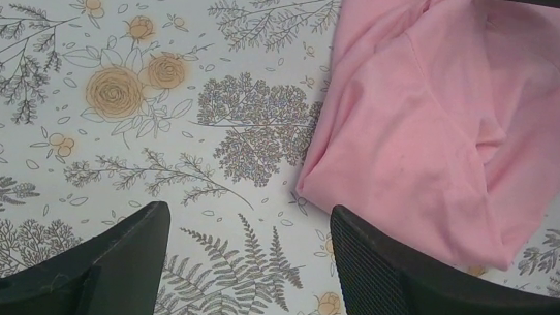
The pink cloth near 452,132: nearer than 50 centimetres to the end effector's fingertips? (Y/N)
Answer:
Y.
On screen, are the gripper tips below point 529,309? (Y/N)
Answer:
N.
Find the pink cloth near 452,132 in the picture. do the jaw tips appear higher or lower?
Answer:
Lower.
